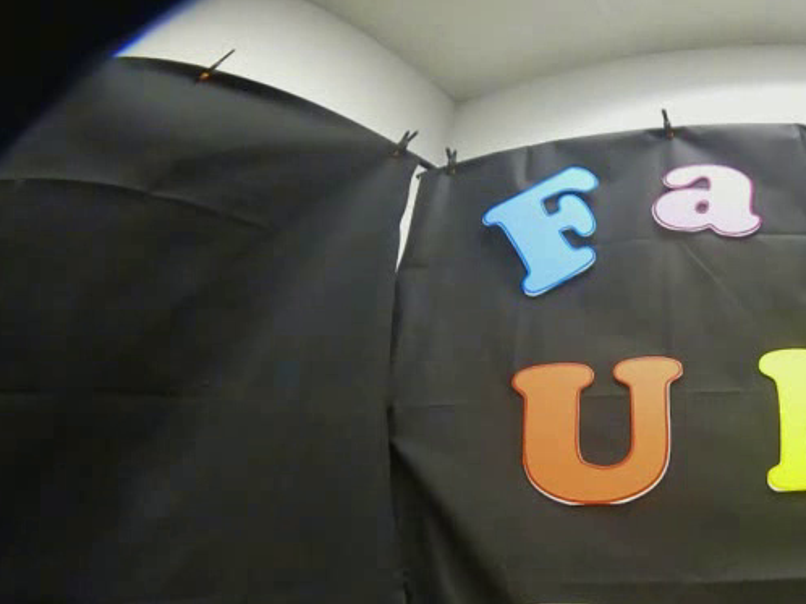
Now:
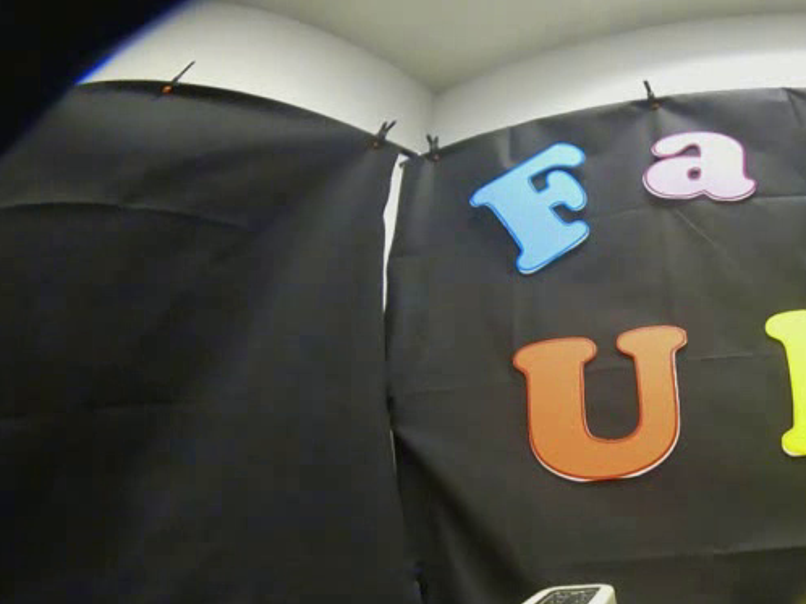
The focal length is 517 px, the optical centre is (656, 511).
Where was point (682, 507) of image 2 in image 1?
[666, 534]
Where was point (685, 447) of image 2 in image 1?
[673, 477]
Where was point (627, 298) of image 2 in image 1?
[627, 328]
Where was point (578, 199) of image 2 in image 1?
[587, 225]
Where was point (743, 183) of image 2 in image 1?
[749, 219]
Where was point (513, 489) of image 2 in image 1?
[503, 508]
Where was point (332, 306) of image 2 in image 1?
[341, 314]
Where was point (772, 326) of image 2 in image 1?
[766, 363]
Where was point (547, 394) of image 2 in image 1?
[543, 417]
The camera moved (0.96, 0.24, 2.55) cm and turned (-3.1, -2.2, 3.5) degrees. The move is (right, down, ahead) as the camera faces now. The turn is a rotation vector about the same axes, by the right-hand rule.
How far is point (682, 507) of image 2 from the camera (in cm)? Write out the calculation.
In image 1: (666, 534)
Lens distortion: small
With the camera's turn undone = (666, 534) rotated by (3.1, 2.2, -3.5) degrees = (686, 505)
Disparity in x = 686 − 682 = 4 px, too small to triangulate
Estimated depth ≈ 80.8 cm
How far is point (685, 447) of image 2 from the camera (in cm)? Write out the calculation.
In image 1: (673, 477)
Lens distortion: too large to triangulate
Estimated depth ≈ 81.2 cm
